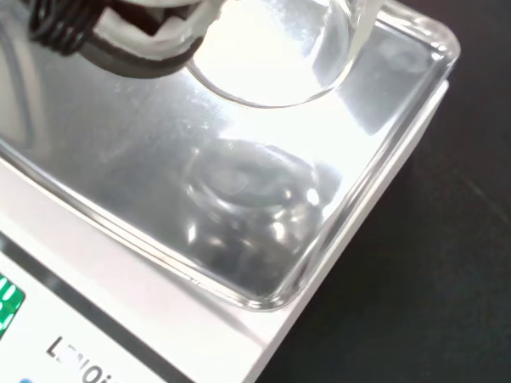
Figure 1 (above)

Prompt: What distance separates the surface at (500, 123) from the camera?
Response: 11.8 inches.

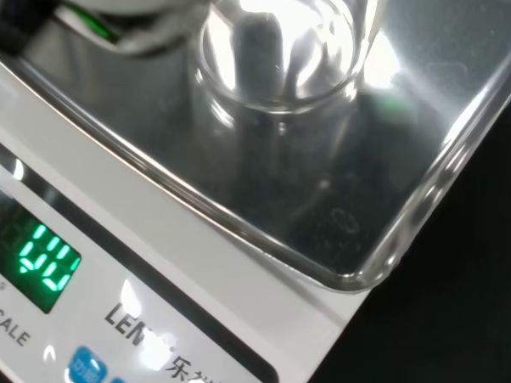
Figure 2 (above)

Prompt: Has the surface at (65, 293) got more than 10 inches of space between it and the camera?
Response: No.

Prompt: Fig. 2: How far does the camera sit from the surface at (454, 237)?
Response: 8.8 inches.

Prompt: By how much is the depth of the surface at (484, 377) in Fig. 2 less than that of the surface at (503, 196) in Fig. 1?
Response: 2.9 inches.

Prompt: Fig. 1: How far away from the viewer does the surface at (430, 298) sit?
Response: 9.7 inches.

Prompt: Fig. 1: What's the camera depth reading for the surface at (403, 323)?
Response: 9.4 inches.

